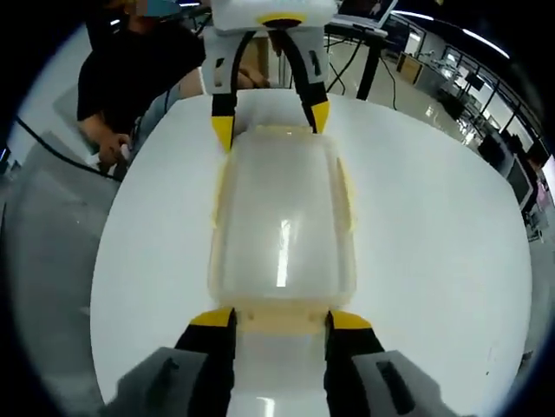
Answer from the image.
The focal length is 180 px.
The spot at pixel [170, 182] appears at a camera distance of 6.7 in.
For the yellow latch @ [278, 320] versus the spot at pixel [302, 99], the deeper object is the spot at pixel [302, 99].
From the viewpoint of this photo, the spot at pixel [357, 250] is 5.6 in away.
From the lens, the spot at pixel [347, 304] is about 4.9 in away.
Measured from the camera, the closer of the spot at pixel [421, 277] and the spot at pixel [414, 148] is the spot at pixel [421, 277].
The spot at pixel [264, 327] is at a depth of 4.3 in.
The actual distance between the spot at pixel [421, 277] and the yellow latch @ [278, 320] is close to 5.5 in.
